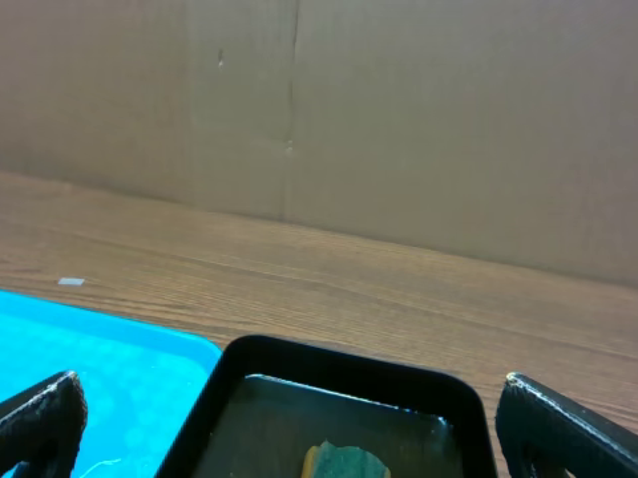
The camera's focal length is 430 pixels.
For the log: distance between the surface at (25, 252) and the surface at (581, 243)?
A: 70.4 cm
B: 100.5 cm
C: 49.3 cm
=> A
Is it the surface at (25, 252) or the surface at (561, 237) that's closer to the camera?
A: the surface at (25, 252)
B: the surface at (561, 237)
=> A
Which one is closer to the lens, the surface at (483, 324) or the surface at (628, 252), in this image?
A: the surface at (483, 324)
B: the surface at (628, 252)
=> A
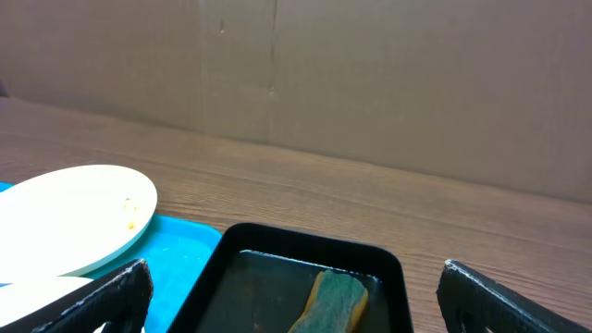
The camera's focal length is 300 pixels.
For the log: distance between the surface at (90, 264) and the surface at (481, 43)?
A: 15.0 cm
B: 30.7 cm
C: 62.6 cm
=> C
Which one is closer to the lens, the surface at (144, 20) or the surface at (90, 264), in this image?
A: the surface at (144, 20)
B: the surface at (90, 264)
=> B
